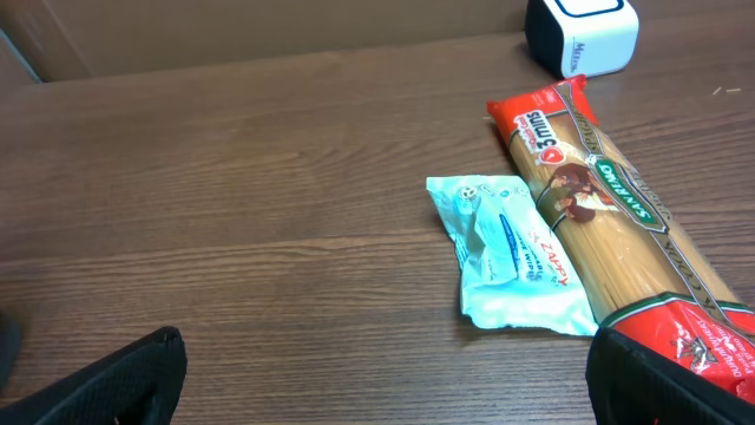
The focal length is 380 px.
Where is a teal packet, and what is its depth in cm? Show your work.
Position in the image: (523, 291)
Edges: (461, 270), (560, 242)
Span in the image = √((560 − 461)² + (270 − 242)²) = 103 px
Actual span ≈ 6.8 cm
Depth = focal length × actual span ÷ span in the image = 380 × 6.8 ÷ 103 = 25.1 cm
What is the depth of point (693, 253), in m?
0.236
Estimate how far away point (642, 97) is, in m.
0.408
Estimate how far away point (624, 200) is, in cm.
25.9
